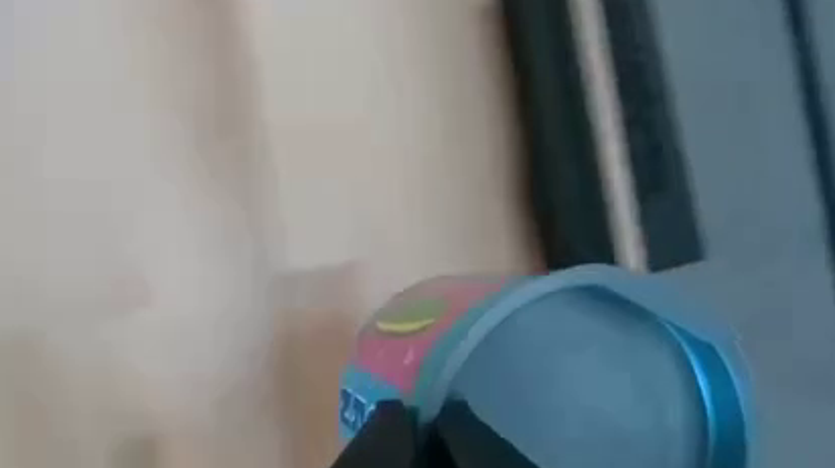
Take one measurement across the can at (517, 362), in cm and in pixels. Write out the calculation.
Actual size ≈ 7.5 cm
Endpoints: (376, 313), (747, 443)
Apparent size = √((747 − 376)² + (443 − 313)²) = 393 px
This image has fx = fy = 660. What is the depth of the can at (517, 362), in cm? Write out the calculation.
Depth = focal length × actual size / apparent size = 660 × 7.5 / 393 = 12.6 cm
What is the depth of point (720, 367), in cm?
12.3
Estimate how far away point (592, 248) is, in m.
0.234
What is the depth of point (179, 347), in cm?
20.1
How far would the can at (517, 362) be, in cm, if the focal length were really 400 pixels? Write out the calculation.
Depth = focal length × actual size / apparent size = 400 × 7.5 / 393 = 7.6 cm
